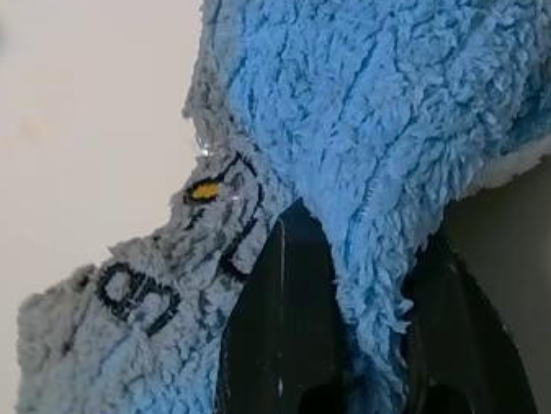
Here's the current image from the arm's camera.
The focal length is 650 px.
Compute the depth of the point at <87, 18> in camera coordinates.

231 millimetres or so.

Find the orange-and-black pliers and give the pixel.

I can't spot any orange-and-black pliers.

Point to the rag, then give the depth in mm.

<358, 77>, 104 millimetres

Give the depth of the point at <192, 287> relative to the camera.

It's roughly 119 millimetres from the lens.

